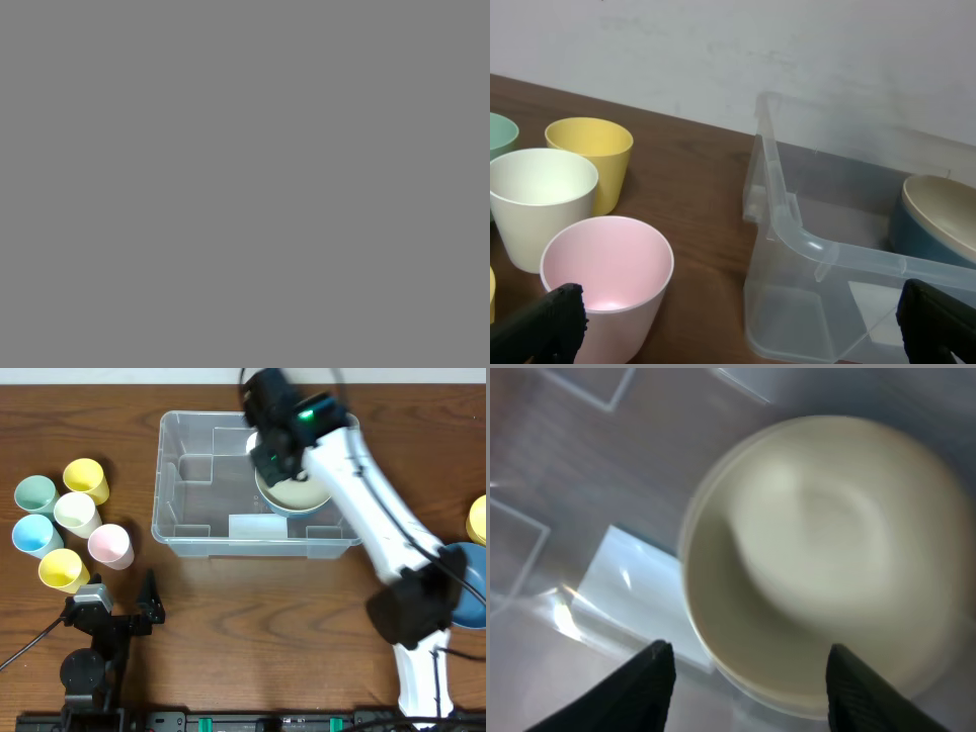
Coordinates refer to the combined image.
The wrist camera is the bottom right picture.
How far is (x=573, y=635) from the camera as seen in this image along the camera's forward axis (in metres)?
0.27

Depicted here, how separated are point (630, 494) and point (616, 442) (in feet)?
0.14

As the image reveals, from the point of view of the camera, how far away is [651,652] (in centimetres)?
9.0

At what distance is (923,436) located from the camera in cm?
26.7

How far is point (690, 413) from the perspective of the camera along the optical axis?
0.832 ft

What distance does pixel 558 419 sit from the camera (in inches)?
9.92

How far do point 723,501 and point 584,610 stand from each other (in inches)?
6.18

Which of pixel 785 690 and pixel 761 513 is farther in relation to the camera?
pixel 761 513

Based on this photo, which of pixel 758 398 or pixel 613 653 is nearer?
pixel 758 398

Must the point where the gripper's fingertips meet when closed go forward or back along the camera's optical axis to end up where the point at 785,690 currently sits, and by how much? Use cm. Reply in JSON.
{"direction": "forward", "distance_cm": 10.0}

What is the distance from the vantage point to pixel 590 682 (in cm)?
28.0

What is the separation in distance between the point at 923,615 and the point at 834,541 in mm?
73

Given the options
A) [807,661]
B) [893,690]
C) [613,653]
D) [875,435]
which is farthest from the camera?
[613,653]

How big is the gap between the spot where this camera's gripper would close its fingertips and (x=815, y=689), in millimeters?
123

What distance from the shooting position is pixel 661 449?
0.26 m

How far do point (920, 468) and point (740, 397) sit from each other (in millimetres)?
141

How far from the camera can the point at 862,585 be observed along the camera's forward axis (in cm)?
22.4

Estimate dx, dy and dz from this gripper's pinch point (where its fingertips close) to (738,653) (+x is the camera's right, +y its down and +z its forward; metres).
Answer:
(0.000, 0.028, 0.104)

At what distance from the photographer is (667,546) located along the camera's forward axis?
0.27 m

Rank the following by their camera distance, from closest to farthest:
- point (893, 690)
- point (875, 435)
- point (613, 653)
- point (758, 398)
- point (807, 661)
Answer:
point (893, 690) → point (875, 435) → point (807, 661) → point (758, 398) → point (613, 653)

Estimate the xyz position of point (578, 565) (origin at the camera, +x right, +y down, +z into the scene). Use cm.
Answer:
(-12.3, 1.2, 26.6)

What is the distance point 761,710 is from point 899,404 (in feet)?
0.94

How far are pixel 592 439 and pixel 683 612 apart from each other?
0.15m

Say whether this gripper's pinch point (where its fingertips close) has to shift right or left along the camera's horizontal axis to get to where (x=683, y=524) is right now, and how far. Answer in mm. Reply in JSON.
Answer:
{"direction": "left", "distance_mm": 43}

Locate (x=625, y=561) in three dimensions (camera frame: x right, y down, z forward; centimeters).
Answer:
(-8.6, 0.9, 26.6)

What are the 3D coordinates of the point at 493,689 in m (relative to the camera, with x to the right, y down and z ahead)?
(-0.198, 0.116, 0.278)
